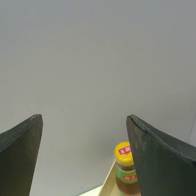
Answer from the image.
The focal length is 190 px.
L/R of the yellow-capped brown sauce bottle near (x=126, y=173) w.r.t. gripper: right
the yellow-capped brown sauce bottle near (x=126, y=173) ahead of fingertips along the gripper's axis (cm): 1.1
